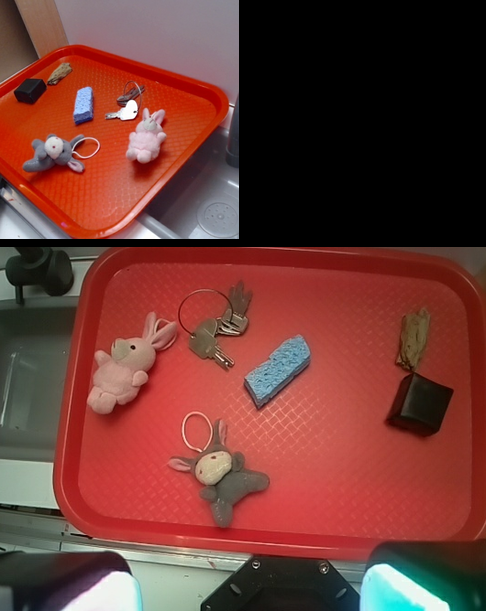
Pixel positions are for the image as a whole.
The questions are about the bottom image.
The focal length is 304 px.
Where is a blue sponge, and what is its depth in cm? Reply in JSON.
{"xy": [278, 370], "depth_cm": 27.6}
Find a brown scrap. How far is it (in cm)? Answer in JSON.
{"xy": [413, 337], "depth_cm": 28.8}
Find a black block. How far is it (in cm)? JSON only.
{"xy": [417, 405], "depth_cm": 27.2}
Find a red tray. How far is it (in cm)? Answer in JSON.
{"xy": [474, 421], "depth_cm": 28.8}
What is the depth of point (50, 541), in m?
0.300
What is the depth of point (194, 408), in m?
0.299
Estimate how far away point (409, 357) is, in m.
0.286
